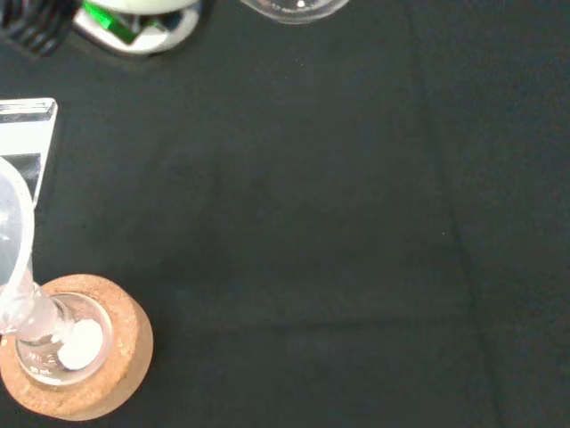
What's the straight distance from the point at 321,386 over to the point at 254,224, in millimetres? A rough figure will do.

114mm

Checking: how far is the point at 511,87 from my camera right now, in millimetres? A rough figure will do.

405mm

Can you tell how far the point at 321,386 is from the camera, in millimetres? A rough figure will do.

324mm

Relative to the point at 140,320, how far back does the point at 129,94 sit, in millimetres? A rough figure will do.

110mm

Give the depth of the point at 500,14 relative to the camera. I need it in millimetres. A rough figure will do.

440mm

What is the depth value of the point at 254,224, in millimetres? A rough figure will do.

370mm

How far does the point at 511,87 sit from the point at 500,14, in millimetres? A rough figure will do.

76mm

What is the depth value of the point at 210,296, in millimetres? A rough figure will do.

354mm

